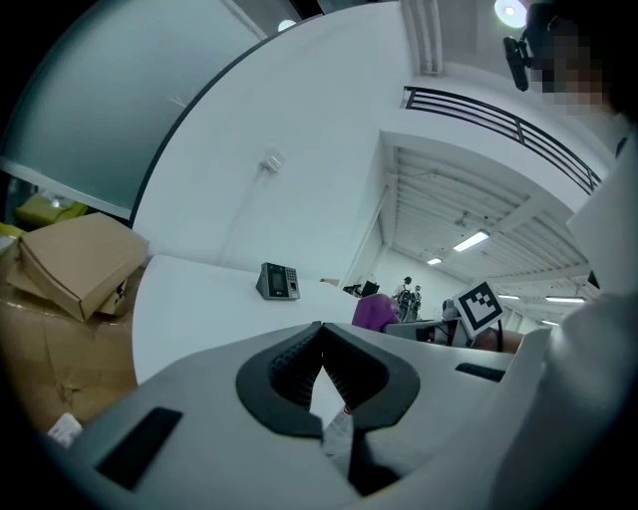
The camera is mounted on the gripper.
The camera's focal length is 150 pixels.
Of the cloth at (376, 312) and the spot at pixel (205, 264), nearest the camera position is the cloth at (376, 312).
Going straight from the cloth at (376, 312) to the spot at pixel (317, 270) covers 117.8 cm.
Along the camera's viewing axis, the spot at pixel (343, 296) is 102.7 cm out.
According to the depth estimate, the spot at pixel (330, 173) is 97.8 cm from the camera.
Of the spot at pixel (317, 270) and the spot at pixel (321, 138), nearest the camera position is the spot at pixel (321, 138).
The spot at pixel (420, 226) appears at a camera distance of 353.5 cm.
